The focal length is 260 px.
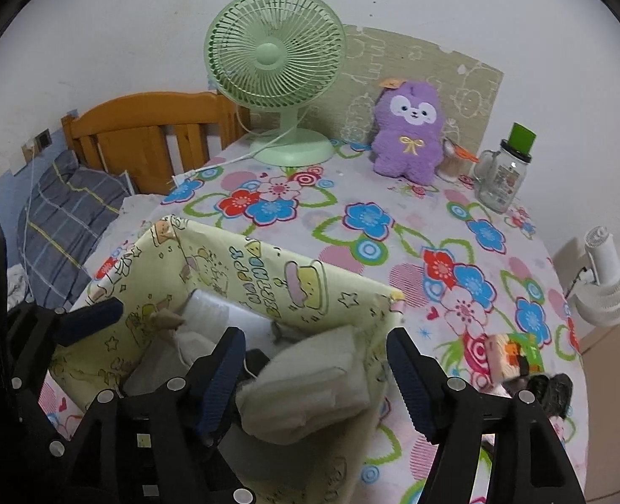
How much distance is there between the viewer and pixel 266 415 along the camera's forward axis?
107mm

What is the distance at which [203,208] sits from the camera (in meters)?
0.358

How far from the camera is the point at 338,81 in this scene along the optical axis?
48.1 centimetres

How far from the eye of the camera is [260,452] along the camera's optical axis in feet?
0.495

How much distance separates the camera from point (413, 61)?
0.400 m

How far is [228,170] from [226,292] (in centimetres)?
29.8

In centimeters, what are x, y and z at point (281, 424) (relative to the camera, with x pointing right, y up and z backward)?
(-1.4, -8.2, -10.4)

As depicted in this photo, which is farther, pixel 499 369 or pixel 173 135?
pixel 173 135

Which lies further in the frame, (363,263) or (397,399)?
(363,263)

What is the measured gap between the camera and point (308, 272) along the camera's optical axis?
0.551ft

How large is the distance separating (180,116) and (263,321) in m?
0.638

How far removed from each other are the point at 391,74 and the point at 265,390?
0.584 metres

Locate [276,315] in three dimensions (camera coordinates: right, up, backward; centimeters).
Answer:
(-2.8, -5.2, -20.9)

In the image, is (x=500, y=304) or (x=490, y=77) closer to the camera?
(x=500, y=304)

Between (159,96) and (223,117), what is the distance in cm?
23.1

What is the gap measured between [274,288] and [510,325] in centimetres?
29.0

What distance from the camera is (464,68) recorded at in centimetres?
36.9

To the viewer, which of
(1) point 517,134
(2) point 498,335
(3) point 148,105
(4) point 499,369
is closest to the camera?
(4) point 499,369

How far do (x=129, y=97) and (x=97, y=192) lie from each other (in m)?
0.332

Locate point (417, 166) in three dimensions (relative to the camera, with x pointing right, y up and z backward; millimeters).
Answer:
(194, 159, -428)

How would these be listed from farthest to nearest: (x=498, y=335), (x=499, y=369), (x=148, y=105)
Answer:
1. (x=148, y=105)
2. (x=498, y=335)
3. (x=499, y=369)

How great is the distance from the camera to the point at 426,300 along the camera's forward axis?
0.873 feet

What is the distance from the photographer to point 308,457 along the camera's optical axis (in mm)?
150
